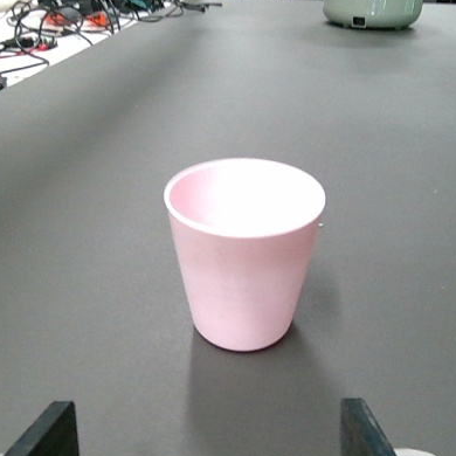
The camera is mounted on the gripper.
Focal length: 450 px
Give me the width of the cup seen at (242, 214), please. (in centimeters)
6.6 centimeters
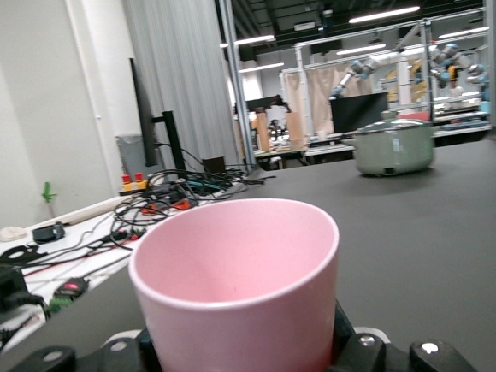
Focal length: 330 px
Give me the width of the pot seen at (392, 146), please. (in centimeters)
23.3 centimeters
